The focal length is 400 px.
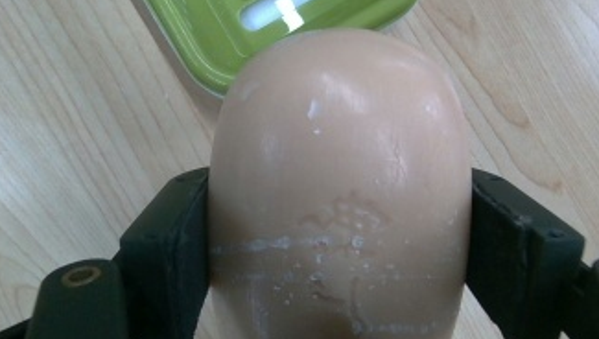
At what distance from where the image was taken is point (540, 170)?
0.18 meters

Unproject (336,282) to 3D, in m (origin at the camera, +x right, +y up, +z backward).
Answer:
(0.007, -0.022, -0.075)

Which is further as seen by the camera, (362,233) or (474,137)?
(474,137)

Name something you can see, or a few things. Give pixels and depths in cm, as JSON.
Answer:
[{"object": "peach soap bar", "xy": [340, 212], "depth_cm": 7.4}]

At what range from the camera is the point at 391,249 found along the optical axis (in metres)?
0.07

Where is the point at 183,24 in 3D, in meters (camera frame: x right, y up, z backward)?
(-0.040, 0.050, -0.142)

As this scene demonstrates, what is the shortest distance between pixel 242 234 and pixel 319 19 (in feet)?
0.38

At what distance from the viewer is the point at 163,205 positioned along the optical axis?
0.257ft

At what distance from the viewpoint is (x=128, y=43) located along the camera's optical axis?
0.17 metres

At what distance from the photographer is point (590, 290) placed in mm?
63

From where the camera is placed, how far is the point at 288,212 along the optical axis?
75mm

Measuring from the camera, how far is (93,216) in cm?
17.0

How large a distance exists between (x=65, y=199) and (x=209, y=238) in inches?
4.46

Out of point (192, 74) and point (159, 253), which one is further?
point (192, 74)

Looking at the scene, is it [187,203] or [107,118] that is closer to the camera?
[187,203]

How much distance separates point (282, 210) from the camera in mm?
75

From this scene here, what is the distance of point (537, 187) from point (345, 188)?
0.475 feet

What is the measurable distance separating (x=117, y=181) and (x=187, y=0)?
0.08 m
